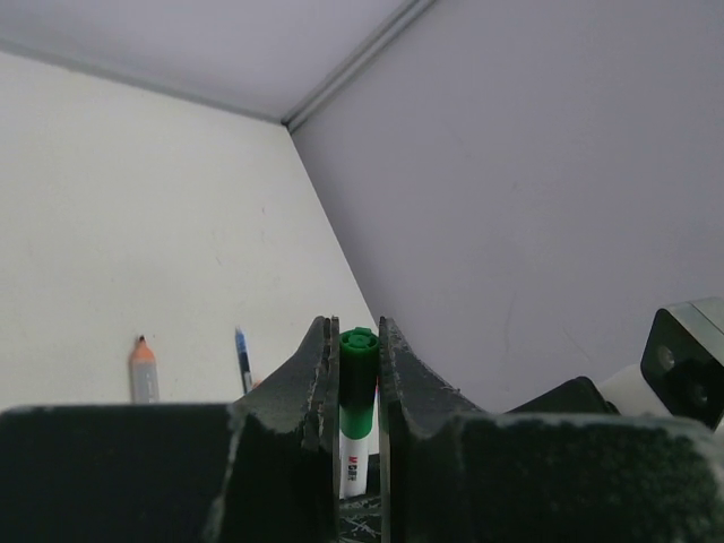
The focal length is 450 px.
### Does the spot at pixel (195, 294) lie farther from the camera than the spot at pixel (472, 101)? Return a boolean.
False

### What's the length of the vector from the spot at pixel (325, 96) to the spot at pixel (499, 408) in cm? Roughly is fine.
Close to 68 cm.

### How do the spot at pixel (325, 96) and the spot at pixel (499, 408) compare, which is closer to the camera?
The spot at pixel (499, 408) is nearer.

